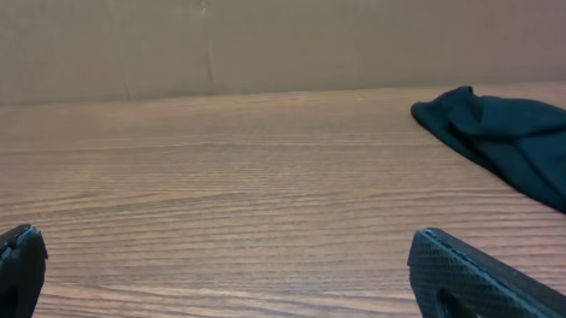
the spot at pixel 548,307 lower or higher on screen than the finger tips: lower
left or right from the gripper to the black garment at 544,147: right
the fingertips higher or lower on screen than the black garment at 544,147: lower
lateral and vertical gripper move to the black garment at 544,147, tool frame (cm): right by 30, down by 12
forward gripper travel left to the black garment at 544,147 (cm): 25
